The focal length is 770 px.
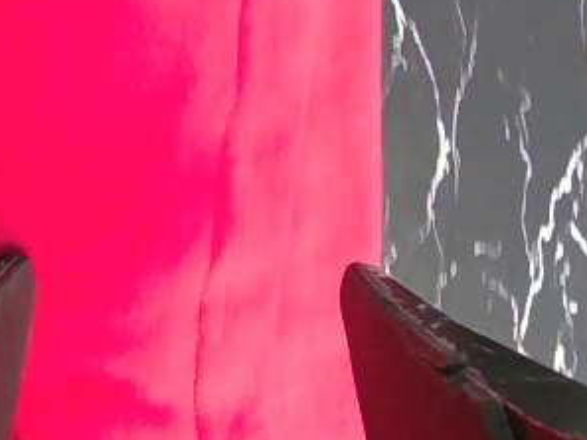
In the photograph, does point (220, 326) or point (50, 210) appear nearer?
point (50, 210)

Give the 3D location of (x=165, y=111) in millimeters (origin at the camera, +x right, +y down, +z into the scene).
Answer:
(-26, -22, 152)

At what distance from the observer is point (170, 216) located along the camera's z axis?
0.16 meters

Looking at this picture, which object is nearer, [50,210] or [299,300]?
[50,210]

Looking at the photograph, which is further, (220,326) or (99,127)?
(220,326)

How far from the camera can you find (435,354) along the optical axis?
0.338ft

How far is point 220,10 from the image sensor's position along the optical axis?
15.8cm

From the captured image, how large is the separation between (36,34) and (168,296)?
0.06 meters

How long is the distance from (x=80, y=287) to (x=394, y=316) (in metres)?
0.07

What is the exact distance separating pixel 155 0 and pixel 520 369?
93 millimetres

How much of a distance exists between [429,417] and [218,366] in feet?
0.28

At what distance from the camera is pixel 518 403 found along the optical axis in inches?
3.43

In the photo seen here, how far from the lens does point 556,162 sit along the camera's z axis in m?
0.27

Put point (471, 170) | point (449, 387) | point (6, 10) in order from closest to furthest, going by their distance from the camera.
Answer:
point (449, 387)
point (6, 10)
point (471, 170)

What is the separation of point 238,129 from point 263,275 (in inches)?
1.50

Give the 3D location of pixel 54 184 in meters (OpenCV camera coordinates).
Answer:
(-0.046, -0.007, 0.143)

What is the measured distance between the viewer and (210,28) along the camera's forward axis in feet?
0.51

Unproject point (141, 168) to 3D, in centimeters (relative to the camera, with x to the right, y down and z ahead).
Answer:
(-3.1, -1.0, 15.2)

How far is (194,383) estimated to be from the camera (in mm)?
178

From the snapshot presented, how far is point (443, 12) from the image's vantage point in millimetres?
219

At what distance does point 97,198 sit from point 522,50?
0.503 feet

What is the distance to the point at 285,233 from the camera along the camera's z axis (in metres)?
0.19

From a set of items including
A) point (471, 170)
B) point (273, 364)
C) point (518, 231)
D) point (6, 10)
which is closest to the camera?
point (6, 10)
